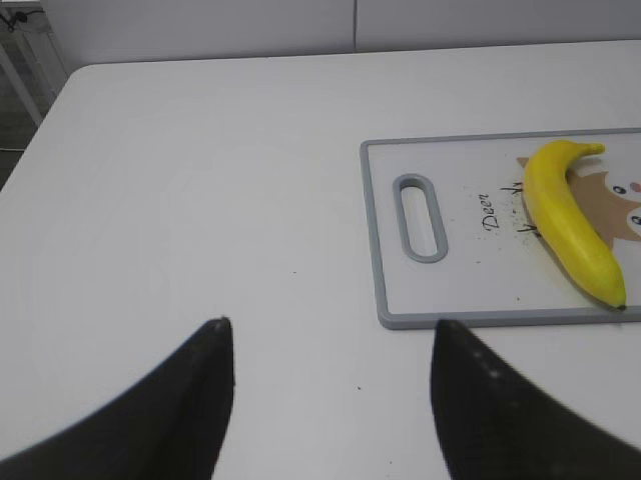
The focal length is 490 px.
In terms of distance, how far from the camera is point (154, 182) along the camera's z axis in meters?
0.514

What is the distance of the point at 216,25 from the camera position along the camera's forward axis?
66.6 cm

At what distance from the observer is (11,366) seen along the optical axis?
14.90 inches

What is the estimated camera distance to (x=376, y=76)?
63.7 centimetres

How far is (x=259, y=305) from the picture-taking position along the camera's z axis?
1.336 feet

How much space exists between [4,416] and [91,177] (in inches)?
9.96

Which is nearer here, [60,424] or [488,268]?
[60,424]

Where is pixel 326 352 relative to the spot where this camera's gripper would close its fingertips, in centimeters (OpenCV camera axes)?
(-0.1, 6.5, 25.6)

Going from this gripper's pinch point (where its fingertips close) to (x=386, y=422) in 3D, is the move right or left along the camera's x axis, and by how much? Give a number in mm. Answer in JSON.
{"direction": "right", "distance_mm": 41}

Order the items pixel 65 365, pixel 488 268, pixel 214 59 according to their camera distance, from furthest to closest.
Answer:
1. pixel 214 59
2. pixel 488 268
3. pixel 65 365

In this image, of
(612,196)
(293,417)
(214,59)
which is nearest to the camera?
(293,417)

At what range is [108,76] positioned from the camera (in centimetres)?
65.8

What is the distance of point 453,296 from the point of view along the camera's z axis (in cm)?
40.3

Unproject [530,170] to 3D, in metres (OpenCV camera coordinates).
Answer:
(0.193, -0.051, 0.463)

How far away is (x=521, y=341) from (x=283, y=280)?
0.195 m

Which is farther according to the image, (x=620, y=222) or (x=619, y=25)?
(x=619, y=25)

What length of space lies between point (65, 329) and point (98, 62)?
1.461 ft

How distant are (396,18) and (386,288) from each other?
0.422m

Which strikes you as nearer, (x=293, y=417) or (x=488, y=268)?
(x=293, y=417)

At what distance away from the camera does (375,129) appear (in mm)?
562

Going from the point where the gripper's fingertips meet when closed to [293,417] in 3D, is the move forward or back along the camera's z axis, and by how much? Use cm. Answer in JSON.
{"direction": "forward", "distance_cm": 22.5}

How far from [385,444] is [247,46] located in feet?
1.818

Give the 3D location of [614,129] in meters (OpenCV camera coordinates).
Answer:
(0.316, -0.104, 0.540)

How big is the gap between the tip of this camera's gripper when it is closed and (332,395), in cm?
25.1

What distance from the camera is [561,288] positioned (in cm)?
40.5

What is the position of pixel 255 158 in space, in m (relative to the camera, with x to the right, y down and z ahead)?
(-0.074, -0.073, 0.534)

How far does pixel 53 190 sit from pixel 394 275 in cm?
35.9
